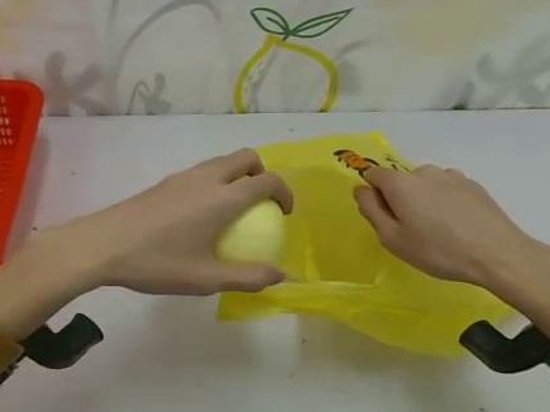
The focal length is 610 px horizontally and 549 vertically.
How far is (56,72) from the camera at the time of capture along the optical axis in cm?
68.6

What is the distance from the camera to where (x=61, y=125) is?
2.455 feet

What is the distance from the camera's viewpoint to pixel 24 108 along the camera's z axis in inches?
24.76

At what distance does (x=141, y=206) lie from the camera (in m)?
0.386

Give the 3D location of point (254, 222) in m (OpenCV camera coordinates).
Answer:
(-0.014, 0.012, 0.424)

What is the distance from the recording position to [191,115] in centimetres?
80.3

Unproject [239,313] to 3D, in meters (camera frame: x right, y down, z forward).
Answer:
(-0.028, 0.088, 0.467)

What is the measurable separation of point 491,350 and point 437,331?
0.100 m

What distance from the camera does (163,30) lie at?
65.9 centimetres

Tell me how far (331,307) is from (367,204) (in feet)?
0.304

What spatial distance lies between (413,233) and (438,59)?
0.400 m

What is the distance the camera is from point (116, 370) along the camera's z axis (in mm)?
572

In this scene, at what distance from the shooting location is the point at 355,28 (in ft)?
2.325

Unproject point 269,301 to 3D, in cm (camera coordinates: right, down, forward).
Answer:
(-0.6, 7.9, 47.7)

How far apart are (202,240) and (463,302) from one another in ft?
0.865

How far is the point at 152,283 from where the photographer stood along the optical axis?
37.0 centimetres
